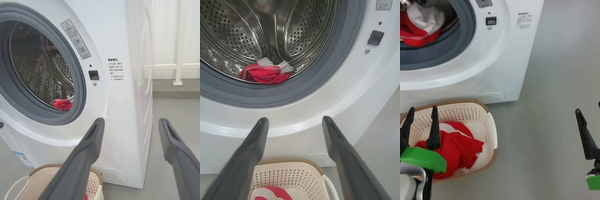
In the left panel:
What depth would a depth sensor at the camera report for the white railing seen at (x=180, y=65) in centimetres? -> 91.0
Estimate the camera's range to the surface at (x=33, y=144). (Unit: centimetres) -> 56.0
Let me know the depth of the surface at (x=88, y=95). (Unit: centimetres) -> 36.2
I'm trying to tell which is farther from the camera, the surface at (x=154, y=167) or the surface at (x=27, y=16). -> surface at (x=154, y=167)
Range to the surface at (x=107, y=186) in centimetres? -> 54.0
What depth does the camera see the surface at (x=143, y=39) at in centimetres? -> 35.1
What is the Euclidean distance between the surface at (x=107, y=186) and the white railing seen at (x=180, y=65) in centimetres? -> 90.2
